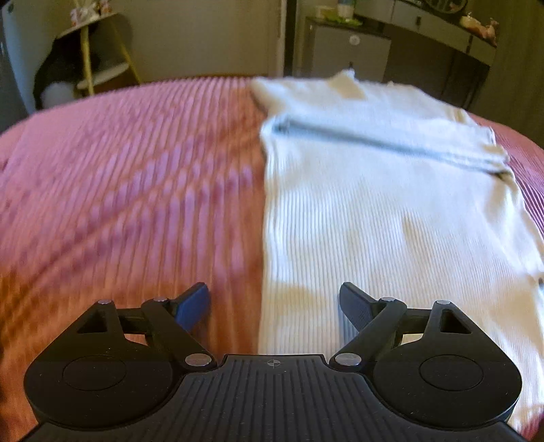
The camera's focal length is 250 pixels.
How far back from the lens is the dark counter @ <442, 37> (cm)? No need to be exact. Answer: 84 centimetres
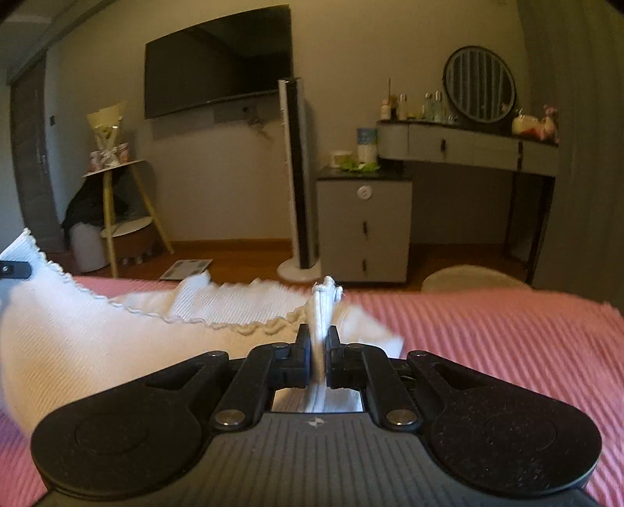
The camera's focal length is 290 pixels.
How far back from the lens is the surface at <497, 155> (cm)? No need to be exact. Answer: 99 centimetres
